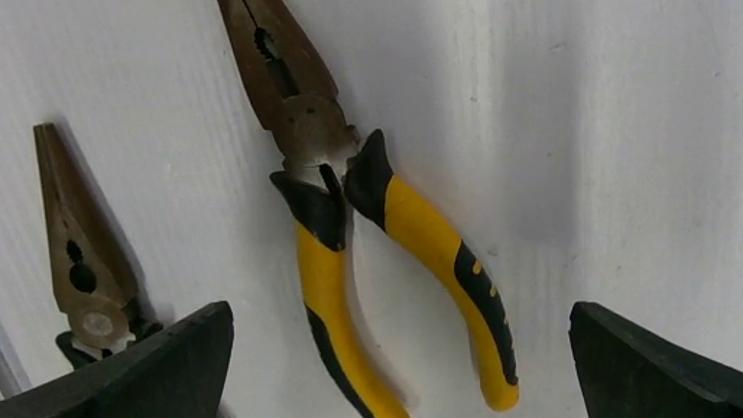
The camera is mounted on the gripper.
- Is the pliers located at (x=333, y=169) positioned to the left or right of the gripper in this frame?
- Left.
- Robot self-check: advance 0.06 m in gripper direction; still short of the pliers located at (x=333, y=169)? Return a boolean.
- False
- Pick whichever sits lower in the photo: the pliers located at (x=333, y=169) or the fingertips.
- The fingertips.
